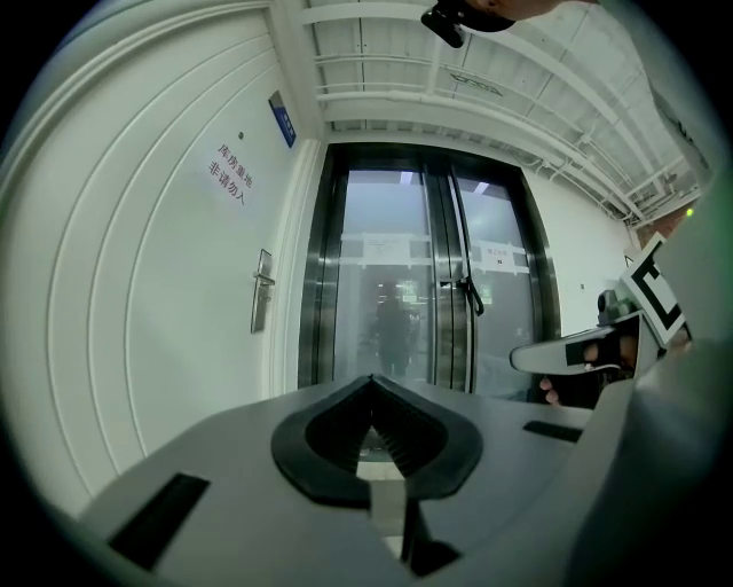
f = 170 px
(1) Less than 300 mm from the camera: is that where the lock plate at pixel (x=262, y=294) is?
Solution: no
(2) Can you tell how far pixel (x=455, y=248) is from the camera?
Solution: around 1134 mm
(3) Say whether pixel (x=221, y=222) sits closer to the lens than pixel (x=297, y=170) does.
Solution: yes
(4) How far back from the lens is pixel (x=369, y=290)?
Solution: around 1118 mm
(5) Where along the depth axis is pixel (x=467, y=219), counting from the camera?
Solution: around 1186 mm
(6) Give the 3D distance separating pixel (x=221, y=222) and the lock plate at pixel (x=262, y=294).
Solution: around 317 mm
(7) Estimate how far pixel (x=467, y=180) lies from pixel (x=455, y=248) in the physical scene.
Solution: around 748 mm
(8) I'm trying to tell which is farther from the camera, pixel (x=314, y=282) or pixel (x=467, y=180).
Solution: pixel (x=467, y=180)
